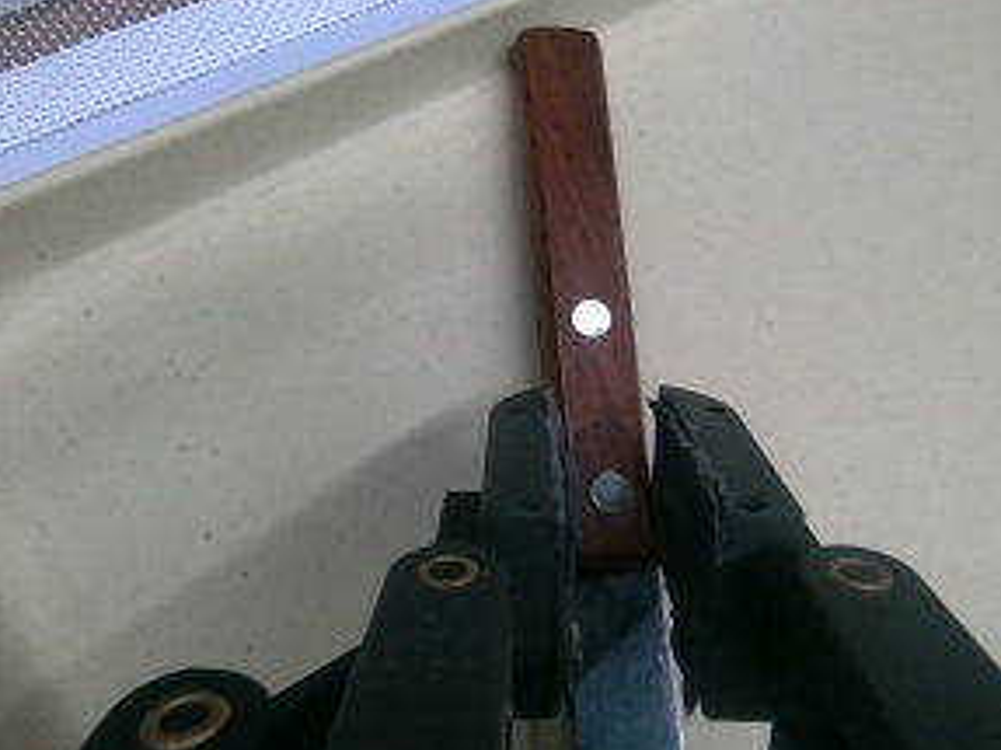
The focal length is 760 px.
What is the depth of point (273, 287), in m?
0.119
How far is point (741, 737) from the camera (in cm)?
9.5
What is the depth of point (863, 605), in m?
0.064
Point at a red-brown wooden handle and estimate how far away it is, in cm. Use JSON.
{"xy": [587, 364], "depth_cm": 10.0}
